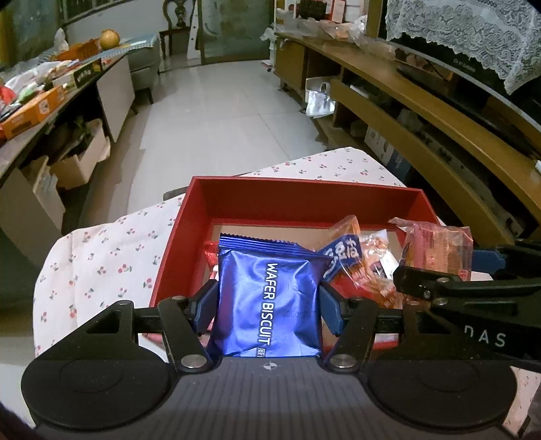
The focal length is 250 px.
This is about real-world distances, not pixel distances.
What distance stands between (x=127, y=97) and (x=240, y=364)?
4.564ft

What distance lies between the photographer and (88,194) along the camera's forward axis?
596mm

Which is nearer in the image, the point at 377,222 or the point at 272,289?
the point at 272,289

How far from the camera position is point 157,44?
1221 mm

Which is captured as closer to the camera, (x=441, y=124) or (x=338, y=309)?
(x=338, y=309)

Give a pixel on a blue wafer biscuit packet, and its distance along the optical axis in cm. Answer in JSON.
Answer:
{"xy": [267, 298], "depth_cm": 14.0}

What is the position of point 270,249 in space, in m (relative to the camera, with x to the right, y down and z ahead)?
(0.000, 0.013, 0.160)

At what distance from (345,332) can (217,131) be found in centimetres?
112.0

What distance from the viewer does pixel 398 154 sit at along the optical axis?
606 millimetres

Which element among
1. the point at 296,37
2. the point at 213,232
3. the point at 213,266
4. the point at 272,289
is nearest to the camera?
the point at 272,289

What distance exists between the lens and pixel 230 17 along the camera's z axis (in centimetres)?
178.7

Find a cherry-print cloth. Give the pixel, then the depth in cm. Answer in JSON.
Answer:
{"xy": [101, 257], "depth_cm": 27.2}

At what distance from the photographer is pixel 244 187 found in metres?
0.285

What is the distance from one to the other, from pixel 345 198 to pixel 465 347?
0.252 meters

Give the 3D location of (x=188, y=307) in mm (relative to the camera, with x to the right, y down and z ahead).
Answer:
(-36, 35, 104)

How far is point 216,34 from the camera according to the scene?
1.897 metres

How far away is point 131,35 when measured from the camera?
2208 millimetres

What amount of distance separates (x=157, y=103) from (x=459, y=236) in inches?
65.07

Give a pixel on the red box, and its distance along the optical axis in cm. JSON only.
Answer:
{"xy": [298, 193], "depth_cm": 29.0}

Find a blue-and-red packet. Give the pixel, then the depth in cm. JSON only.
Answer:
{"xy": [352, 257], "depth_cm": 24.6}

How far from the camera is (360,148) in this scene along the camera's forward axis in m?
0.752
